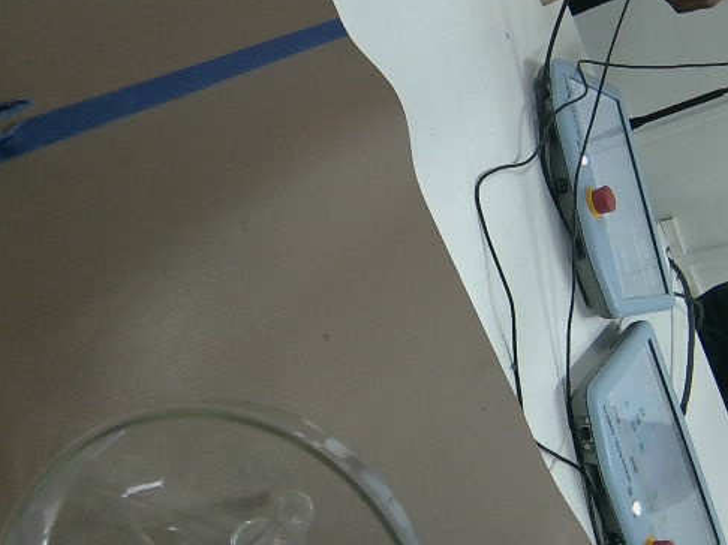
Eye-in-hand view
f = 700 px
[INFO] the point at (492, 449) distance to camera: 15 inches.
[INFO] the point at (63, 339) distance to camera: 8 inches.
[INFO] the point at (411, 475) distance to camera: 13 inches.
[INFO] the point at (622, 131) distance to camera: 36 inches.
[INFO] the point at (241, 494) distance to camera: 9 inches.
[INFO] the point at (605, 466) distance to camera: 26 inches.
